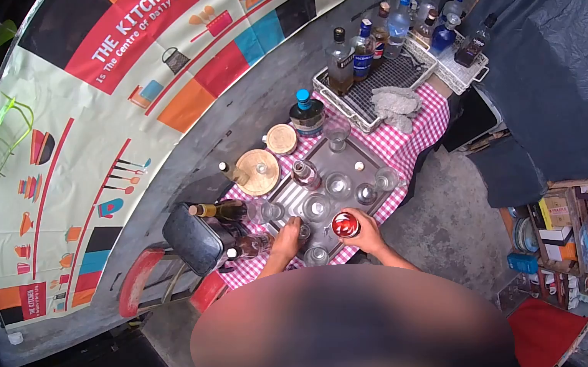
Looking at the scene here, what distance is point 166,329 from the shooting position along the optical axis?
1.533 m

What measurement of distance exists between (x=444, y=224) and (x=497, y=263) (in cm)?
67.7

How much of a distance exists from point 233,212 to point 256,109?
1.029ft

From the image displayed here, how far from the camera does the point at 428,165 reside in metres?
1.432

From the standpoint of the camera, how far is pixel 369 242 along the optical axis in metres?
0.602

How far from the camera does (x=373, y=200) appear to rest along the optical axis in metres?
0.777

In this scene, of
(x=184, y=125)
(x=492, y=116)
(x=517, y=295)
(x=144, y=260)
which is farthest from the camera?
(x=517, y=295)

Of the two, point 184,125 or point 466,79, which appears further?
point 466,79

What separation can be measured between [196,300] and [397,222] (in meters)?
1.327

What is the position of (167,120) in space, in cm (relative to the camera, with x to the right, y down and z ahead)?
(-26.6, -13.1, 43.1)

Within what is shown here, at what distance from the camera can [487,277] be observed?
127.4 cm

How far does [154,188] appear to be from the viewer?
1.786 ft

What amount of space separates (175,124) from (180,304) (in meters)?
1.656

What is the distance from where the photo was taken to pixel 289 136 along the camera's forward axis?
2.553 ft

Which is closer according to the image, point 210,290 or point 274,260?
point 274,260

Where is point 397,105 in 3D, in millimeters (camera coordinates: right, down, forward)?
(300, -234, 624)

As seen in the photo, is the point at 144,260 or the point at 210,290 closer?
the point at 144,260

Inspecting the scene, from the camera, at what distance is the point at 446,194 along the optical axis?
140.8 cm

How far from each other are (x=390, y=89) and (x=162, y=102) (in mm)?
631

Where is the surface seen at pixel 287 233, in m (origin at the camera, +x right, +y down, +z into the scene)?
(-0.018, 0.140, 0.646)

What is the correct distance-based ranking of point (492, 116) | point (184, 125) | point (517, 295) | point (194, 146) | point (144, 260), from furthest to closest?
1. point (517, 295)
2. point (492, 116)
3. point (144, 260)
4. point (194, 146)
5. point (184, 125)

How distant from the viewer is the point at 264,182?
796 millimetres

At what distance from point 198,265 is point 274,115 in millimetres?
527
